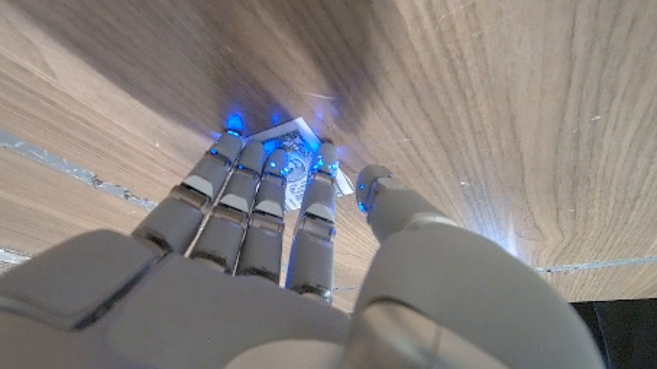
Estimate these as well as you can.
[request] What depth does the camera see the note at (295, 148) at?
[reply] about 7.0in
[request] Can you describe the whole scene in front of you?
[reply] My grey robotic hand is reaching over a wood-grain surface, with its fingers over a small piece of printed paper that looks like a banknote. Blue lights glow at the fingertips and reflect on the surface. Strips of silvery material run along the seams in the wood, and there is a dark area at the lower right.
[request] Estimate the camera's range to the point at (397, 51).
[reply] about 5.5in
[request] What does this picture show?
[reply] It shows a grey robotic hand with blue-lit fingertips touching or hovering over a small printed paper on a wood-grain surface.
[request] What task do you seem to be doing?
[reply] I seem to be picking up or handling a piece of printed paper on a wooden surface.
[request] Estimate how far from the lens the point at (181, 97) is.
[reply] about 6.0in
